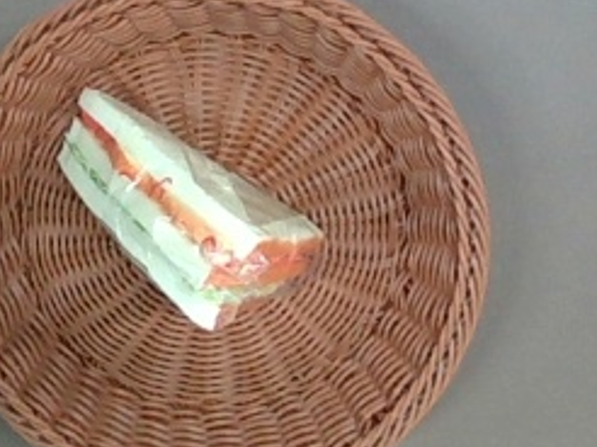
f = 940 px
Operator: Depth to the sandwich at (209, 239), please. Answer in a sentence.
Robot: The range from the camera to the sandwich at (209, 239) is 16.7 inches.
